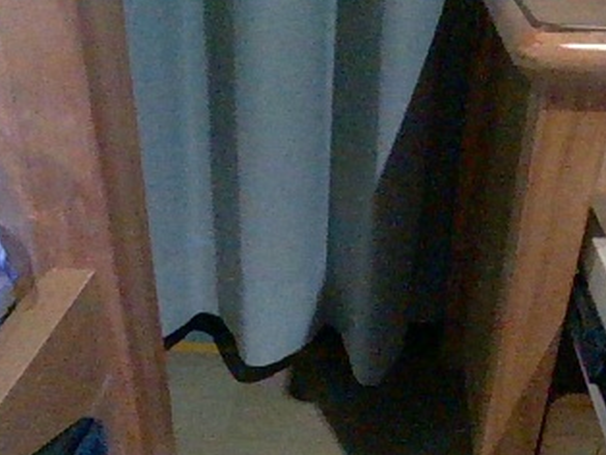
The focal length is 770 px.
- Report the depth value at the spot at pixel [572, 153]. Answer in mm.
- 407 mm
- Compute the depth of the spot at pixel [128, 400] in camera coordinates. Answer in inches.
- 16.2 in
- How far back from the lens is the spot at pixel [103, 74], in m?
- 0.350 m
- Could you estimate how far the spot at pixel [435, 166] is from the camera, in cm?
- 82.1 cm
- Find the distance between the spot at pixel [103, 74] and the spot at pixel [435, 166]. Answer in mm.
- 524 mm
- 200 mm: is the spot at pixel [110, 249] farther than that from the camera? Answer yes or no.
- yes
